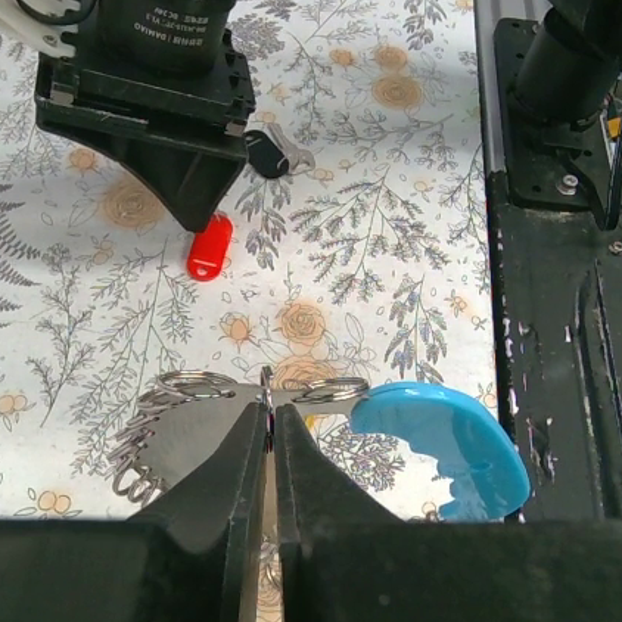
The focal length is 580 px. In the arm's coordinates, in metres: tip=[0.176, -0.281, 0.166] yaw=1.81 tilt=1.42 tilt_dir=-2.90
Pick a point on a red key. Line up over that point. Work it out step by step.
Red key: at (211, 243)
Going straight down, the gripper lands at: (265, 541)
Gap right in the picture ≈ -0.036 m
Gap up in the picture ≈ 0.172 m
Picture right, in the arm's axes = (cos(yaw), sin(yaw)) = (cos(1.81), sin(1.81)) = (-0.237, 0.972)
Picture up, in the arm's axes = (-sin(yaw), cos(yaw)) = (-0.972, -0.237)
Move = gap right * picture right + gap up * picture up = -0.036 * (-0.237, 0.972) + 0.172 * (-0.972, -0.237) = (-0.159, -0.076) m
New position = tip + move = (0.176, -0.281) + (-0.159, -0.076) = (0.017, -0.357) m
Length of the move = sqrt((-0.159)^2 + (-0.076)^2) = 0.176 m
Lined up before the move (within 0.02 m)? 0.176 >= 0.02, so no
